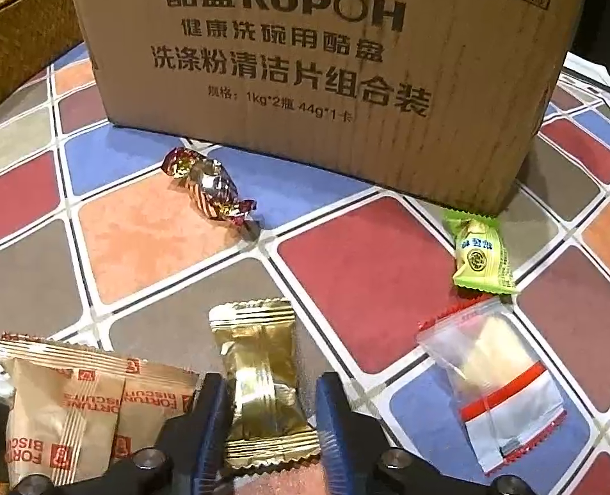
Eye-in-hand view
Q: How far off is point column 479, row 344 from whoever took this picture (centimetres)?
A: 12.7 cm
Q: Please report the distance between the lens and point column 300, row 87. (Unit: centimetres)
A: 16.4 cm
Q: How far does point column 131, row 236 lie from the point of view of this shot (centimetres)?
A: 16.7 cm
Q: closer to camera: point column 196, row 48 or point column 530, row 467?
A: point column 530, row 467
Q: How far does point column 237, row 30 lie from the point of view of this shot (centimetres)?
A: 15.0 cm
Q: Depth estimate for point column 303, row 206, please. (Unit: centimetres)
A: 18.2 cm
